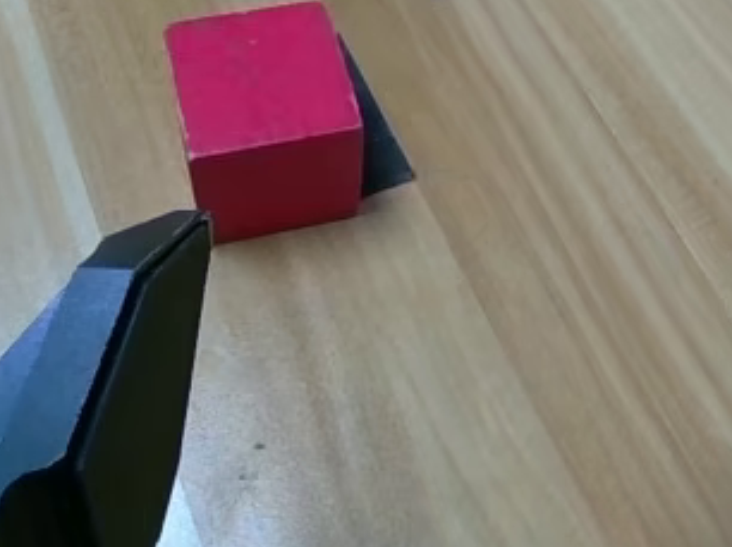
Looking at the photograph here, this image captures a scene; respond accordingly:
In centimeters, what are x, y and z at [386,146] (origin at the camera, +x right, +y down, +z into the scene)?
(0.6, -3.5, 25.3)

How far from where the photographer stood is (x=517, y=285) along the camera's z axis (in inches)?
9.25

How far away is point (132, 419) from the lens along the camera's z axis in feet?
0.316

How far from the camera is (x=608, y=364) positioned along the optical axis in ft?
0.740

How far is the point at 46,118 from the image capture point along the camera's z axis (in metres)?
0.253

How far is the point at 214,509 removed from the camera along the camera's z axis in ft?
0.680

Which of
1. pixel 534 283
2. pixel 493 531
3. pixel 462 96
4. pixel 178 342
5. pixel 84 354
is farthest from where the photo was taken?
pixel 462 96

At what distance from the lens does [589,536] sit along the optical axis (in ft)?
0.678

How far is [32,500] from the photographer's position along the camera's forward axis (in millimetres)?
81

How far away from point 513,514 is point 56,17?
185 mm

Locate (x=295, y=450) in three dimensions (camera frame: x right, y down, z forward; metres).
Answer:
(-0.016, 0.039, 0.214)

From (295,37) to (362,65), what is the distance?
51 millimetres

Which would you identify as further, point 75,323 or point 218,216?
point 218,216

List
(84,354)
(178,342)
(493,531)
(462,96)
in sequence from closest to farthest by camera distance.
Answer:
(84,354) → (178,342) → (493,531) → (462,96)

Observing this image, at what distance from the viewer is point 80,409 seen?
0.279 feet

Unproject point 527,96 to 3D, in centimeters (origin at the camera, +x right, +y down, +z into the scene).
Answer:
(4.6, -5.0, 26.3)

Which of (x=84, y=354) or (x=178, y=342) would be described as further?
(x=178, y=342)

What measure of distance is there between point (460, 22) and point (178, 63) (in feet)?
0.318

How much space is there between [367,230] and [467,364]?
0.043 metres

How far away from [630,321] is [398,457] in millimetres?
67

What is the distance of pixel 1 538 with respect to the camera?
7.7 cm

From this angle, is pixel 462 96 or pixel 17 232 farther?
pixel 462 96

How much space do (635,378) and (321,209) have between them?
86 millimetres
